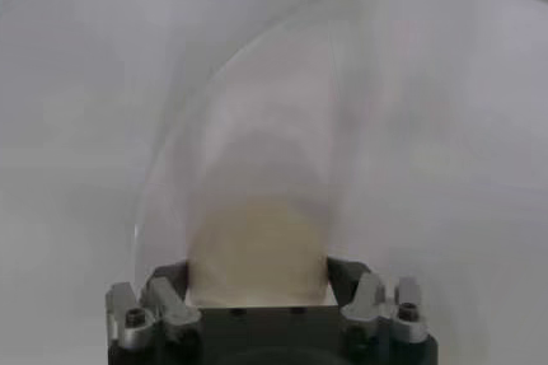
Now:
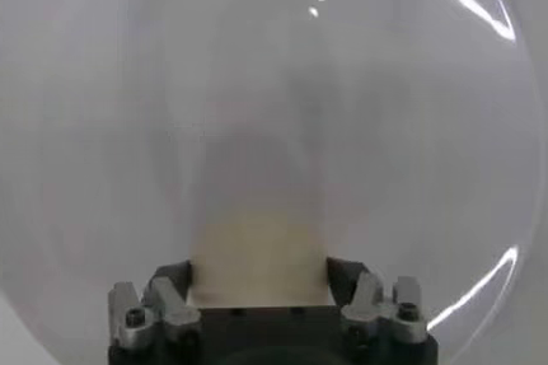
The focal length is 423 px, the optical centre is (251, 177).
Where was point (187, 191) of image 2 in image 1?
hidden
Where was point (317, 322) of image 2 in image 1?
on the gripper
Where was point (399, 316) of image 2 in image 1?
on the gripper
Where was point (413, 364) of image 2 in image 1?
on the gripper
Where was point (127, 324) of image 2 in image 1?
on the gripper
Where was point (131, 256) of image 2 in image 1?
out of view
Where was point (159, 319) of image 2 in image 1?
on the gripper
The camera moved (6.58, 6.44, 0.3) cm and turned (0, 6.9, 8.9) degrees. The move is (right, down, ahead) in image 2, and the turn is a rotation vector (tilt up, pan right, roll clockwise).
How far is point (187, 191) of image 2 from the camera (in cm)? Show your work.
Same point in image 1: hidden, so can't triangulate
Depth by eye ≈ 24.6 cm
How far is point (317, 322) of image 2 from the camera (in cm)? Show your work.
Same point in image 1: it moves with the camera, so can't triangulate
Depth by eye ≈ 15.4 cm
